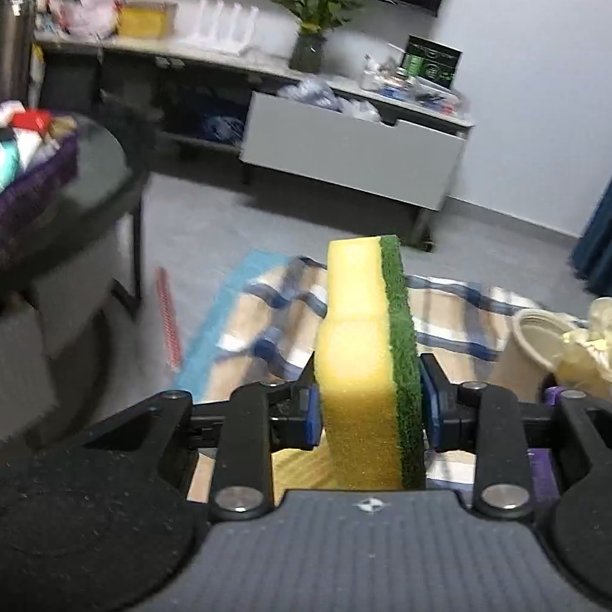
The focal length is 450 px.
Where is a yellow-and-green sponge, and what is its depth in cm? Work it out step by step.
Location: (367, 367)
Opposite edges: (315, 370), (417, 360)
Size in the image = √((417 - 315)² + (370 - 360)²) = 102 px
True size ≈ 2.9 cm
Depth = focal length · true size / size in the image = 450 · 2.9 / 102 = 12.8 cm
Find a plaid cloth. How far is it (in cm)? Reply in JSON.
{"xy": [461, 321], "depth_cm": 52.9}
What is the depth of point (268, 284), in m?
0.45
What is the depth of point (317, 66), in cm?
135.0
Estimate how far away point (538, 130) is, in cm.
169.7
